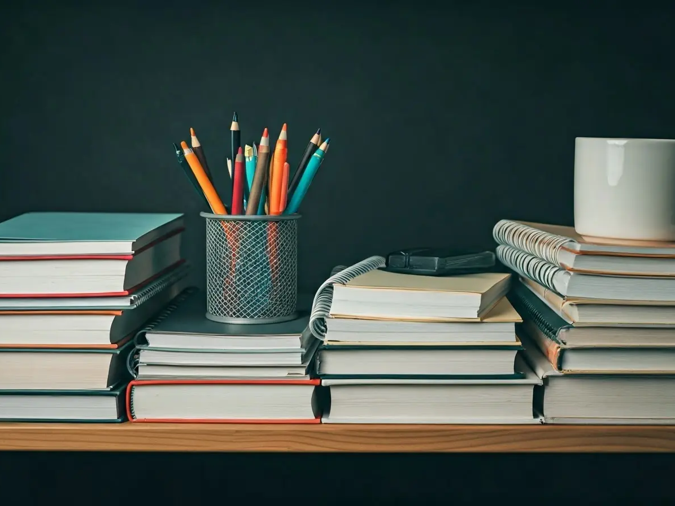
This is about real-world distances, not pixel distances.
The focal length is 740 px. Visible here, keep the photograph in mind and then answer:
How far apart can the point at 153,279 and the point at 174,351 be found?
0.15 m

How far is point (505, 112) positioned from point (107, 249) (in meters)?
0.62

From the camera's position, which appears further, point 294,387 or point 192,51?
point 192,51

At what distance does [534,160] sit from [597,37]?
0.20 m

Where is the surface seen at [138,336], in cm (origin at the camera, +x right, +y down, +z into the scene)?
(-21, 9, 79)

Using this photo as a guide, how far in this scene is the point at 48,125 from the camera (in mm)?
1114

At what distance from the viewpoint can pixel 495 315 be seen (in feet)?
2.52

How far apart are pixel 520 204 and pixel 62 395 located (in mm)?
699

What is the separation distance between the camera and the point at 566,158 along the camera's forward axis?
3.62ft

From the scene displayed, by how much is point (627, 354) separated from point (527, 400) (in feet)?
0.36

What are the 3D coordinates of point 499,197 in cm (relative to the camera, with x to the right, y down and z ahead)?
(24, -8, 112)

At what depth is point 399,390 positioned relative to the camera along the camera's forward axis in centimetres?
77

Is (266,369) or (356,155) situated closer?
(266,369)

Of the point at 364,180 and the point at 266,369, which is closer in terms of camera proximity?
the point at 266,369

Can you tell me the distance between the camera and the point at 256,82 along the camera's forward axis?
1.10m

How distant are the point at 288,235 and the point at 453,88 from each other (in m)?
0.39

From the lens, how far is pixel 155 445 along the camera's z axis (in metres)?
0.75

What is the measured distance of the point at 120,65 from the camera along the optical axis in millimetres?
1104

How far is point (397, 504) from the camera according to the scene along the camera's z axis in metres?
1.17

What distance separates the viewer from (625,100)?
1082 mm

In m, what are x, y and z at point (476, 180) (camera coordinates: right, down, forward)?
(0.21, -0.11, 1.11)
